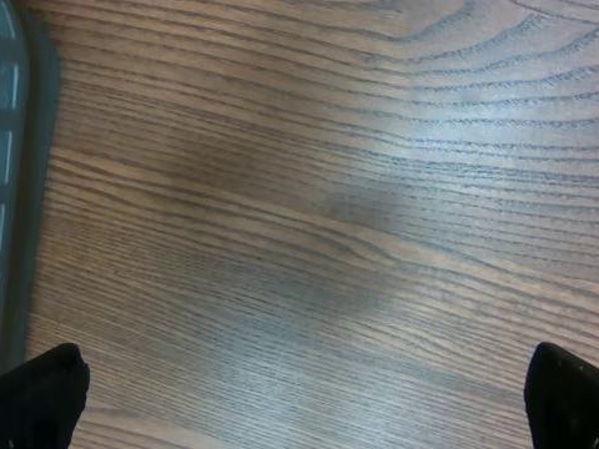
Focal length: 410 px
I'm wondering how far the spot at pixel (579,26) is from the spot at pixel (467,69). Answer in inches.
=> 2.1in
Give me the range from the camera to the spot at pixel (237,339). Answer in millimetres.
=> 247mm
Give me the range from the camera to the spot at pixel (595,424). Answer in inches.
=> 2.8in
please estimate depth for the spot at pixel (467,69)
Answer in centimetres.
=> 20.4cm
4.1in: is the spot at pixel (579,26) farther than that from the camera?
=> Yes
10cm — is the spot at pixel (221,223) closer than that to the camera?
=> No
